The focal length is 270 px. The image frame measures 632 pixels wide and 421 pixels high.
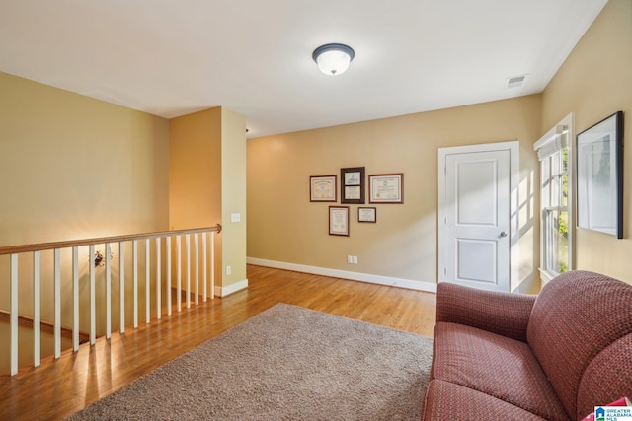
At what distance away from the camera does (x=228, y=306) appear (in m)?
3.27

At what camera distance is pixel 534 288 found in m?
3.21

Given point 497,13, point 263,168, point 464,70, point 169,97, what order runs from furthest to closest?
point 263,168 > point 169,97 > point 464,70 > point 497,13

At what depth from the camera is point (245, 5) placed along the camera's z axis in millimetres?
1750

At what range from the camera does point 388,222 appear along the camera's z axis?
4039mm

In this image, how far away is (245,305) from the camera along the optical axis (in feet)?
10.8

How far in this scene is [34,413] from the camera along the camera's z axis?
62.0 inches

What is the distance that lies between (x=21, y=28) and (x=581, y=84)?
4.24 m

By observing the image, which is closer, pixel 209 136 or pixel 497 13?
pixel 497 13

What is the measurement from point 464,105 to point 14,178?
5.19 m

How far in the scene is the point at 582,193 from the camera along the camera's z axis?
2004 mm

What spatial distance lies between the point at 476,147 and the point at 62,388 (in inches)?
179

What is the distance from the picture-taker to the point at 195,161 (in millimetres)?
3842

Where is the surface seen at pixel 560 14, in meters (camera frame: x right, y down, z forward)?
(1.67, -1.34, 1.83)

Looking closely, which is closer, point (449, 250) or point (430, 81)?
point (430, 81)

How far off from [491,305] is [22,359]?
446 centimetres

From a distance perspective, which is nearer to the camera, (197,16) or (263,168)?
(197,16)

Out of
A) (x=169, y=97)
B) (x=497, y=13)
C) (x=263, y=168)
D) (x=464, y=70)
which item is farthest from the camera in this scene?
(x=263, y=168)

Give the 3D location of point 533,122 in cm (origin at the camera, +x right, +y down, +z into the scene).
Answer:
(257, -104, 316)

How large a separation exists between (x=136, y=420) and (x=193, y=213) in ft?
9.03

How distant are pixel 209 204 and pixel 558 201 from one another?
3961 millimetres

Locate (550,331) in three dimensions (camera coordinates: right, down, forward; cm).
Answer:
(108, 56, 124)

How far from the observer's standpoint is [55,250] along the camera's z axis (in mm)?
2146
